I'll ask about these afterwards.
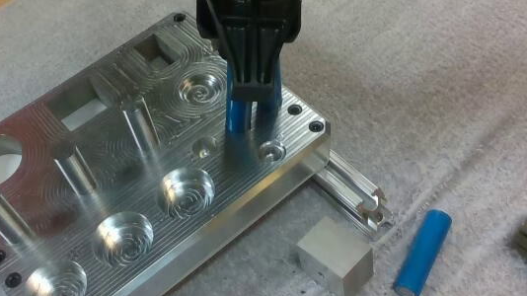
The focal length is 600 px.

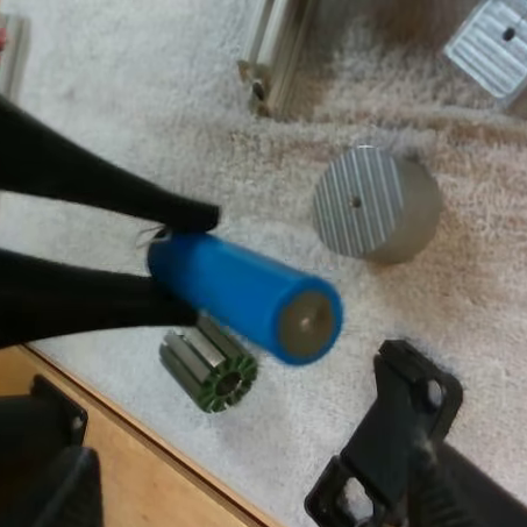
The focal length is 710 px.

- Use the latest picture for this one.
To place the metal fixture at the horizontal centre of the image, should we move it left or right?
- left
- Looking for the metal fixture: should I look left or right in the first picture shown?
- left
